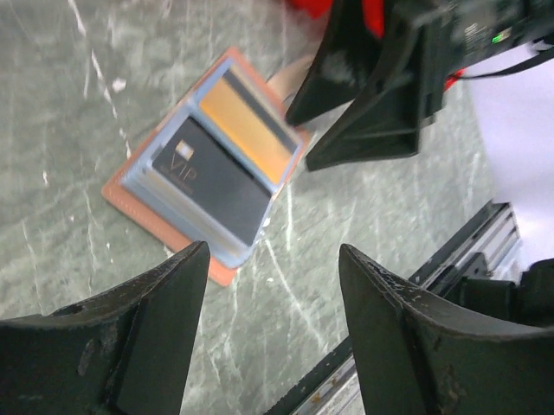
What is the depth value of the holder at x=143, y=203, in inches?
Depth: 8.3in.

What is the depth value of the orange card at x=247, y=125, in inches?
Depth: 10.3in.

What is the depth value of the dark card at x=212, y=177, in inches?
Depth: 8.9in.

